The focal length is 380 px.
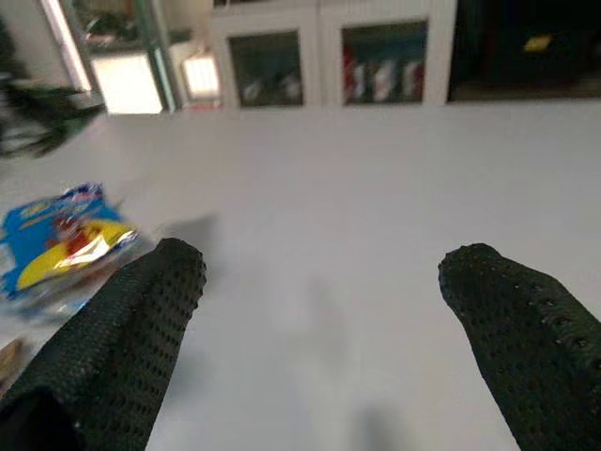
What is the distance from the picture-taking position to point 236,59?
43.75 inches

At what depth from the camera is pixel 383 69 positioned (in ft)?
3.39

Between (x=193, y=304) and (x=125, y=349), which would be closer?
(x=125, y=349)

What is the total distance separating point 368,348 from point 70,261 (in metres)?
0.22

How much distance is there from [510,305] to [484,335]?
0.01 meters

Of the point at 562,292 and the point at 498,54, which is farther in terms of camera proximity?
the point at 498,54

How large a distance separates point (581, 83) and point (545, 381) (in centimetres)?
110.3

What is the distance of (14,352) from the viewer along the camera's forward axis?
23.9cm

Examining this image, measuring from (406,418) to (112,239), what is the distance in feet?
0.79

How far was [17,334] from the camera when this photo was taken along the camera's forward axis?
250 mm

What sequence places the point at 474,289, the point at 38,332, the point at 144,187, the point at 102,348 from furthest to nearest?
the point at 144,187 > the point at 38,332 > the point at 474,289 > the point at 102,348

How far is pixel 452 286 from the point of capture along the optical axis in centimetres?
10.1

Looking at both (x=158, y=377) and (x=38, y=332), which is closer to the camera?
(x=158, y=377)

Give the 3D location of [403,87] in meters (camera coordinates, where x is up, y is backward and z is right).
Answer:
(0.373, -1.044, 0.286)

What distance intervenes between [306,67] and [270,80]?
131 millimetres

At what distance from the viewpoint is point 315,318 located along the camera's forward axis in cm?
24.8

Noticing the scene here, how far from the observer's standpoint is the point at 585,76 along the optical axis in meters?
0.92

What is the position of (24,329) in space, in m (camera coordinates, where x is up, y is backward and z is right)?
(-0.070, -0.254, -0.182)

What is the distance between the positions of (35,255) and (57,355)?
27.5 centimetres

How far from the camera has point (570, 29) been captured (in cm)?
85.7

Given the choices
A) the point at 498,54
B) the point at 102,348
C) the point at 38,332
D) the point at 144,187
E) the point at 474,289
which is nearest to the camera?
the point at 102,348

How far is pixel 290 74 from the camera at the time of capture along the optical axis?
1106mm

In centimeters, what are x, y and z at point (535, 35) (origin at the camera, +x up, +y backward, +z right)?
(43.9, -88.3, 55.1)
